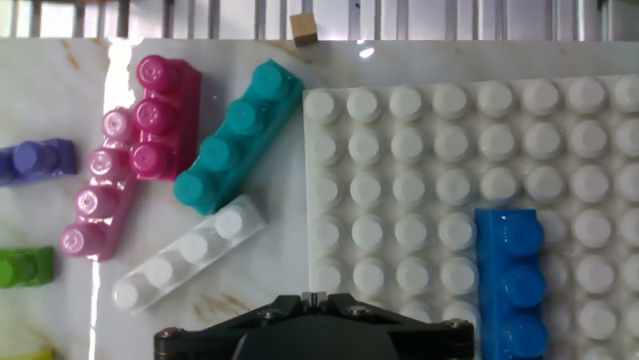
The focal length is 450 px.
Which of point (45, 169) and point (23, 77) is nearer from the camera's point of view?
point (45, 169)

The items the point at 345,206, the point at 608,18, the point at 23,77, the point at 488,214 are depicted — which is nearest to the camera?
the point at 488,214

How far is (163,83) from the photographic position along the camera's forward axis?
330mm

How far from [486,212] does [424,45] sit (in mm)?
148

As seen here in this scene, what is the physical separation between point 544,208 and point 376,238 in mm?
125

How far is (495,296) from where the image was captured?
0.303 metres

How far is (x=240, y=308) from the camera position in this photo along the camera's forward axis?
0.374 m

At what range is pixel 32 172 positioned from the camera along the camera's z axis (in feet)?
1.167

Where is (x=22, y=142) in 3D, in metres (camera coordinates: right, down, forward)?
(-0.261, -0.029, 0.394)

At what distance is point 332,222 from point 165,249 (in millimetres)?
138

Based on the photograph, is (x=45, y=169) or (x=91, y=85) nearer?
(x=45, y=169)

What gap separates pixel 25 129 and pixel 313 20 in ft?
0.874

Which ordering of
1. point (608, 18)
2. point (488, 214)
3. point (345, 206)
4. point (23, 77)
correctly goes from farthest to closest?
point (23, 77)
point (608, 18)
point (345, 206)
point (488, 214)

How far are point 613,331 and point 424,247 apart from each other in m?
0.145

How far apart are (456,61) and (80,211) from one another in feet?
1.051

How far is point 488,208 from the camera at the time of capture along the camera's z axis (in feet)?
1.091

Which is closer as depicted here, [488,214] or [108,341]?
[488,214]

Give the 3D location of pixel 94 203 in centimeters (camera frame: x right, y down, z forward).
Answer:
(-17.4, 2.1, 34.5)

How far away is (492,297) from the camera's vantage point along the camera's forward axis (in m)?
0.307

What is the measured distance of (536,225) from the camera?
28.8 cm

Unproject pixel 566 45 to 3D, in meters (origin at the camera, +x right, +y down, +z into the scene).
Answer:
(0.197, -0.105, 0.365)

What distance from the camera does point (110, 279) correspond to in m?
0.383

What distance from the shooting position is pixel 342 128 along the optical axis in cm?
34.1
